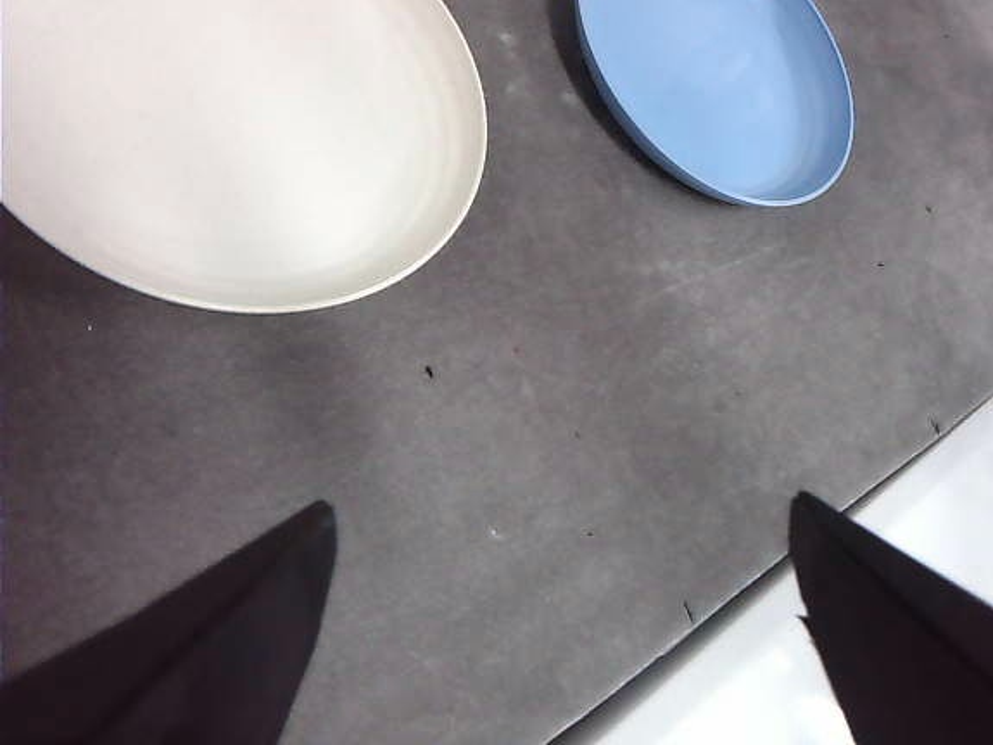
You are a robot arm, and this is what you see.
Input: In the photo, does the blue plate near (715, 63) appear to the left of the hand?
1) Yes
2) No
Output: 2)
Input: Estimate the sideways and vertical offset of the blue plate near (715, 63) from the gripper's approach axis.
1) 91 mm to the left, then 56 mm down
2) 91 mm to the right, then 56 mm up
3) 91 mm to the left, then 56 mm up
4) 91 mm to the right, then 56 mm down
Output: 2)
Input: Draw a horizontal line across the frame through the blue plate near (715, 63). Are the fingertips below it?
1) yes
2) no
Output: 1)
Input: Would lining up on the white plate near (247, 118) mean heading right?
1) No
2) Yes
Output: 1)
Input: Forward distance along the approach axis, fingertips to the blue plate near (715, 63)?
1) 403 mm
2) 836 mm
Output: 1)
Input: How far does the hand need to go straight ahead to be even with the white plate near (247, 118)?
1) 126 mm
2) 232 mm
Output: 2)
